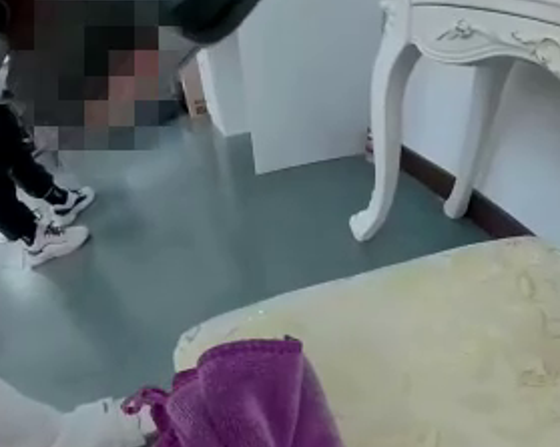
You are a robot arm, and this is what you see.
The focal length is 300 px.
- depth to the cloth at <239, 433>: 0.084 meters
- more remote of the surface at <340, 149> and the surface at <484, 359>: the surface at <340, 149>
- the surface at <133, 153> depth estimate: 1.889 meters
- the seat at <504, 393> camera distance: 0.122 meters
- the surface at <366, 87> distance from lens: 1.329 meters
